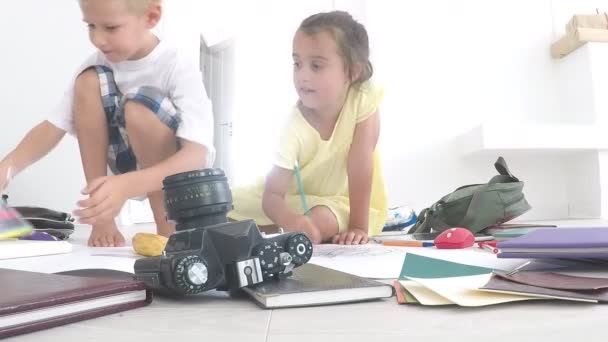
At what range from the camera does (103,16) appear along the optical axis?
1041 millimetres

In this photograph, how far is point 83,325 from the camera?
0.39m

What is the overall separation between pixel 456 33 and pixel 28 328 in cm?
248

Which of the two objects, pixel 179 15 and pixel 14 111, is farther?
pixel 179 15

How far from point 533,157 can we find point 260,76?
1237 mm

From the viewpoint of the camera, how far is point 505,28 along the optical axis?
103 inches

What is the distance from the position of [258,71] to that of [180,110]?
1496mm

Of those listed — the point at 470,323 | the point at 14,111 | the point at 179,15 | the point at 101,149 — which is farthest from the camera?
the point at 179,15

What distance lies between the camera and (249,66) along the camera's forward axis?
8.62 ft

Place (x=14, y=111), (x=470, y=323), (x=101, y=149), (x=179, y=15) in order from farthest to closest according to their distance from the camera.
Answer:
(x=179, y=15)
(x=14, y=111)
(x=101, y=149)
(x=470, y=323)

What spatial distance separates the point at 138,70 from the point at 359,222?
0.55 metres

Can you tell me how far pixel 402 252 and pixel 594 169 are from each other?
1.96 metres

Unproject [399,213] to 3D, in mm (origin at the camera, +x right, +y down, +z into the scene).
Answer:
(293, 130, 1847)

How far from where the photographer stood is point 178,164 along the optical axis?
106 centimetres

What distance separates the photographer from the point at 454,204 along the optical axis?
4.43 feet

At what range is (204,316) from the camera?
42 centimetres

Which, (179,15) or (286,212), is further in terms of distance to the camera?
(179,15)

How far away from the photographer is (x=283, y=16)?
2625mm

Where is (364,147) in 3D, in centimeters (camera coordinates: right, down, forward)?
(13, -5, 130)

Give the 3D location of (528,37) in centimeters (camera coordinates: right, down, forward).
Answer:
(98, -59, 264)

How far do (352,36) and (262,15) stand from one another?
1.36 m

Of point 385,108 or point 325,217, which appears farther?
point 385,108

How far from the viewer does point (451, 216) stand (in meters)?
1.35
